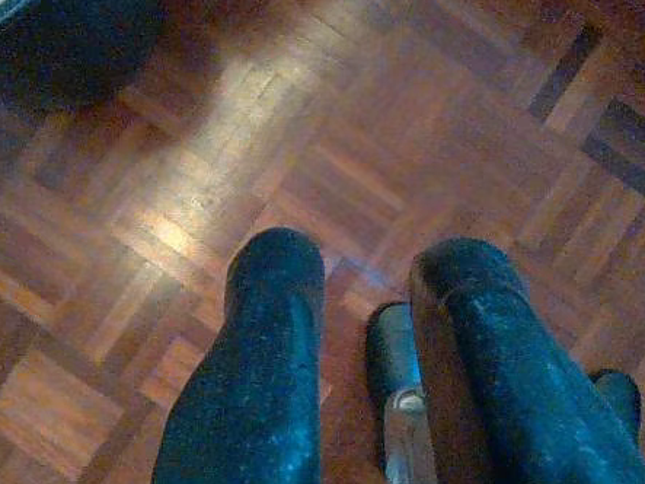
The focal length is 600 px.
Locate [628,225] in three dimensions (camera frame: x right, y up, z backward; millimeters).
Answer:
(334, 18, -634)

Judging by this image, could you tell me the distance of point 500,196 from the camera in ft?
2.064

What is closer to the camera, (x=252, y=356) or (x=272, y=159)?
(x=252, y=356)

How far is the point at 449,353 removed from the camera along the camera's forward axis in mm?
76

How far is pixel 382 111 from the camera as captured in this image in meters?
0.623

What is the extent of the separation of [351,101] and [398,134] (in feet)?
0.201

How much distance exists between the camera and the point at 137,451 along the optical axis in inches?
24.36

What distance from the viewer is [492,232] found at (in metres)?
0.629

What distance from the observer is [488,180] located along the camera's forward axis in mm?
628

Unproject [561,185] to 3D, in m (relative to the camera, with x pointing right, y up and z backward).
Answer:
(0.258, 0.061, -0.631)

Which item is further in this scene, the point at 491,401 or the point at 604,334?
the point at 604,334

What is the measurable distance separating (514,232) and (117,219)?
42.6 cm

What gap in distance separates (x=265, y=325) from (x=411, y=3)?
61.9 cm

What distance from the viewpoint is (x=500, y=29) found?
625 mm

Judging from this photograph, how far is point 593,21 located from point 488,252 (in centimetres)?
64.8

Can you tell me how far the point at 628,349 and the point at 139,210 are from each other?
551mm

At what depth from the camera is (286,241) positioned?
9.6 centimetres

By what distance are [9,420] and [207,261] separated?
0.889ft

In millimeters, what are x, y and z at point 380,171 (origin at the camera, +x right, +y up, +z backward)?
(61, 75, -624)

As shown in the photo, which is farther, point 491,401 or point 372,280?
point 372,280

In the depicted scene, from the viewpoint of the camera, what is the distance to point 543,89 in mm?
629
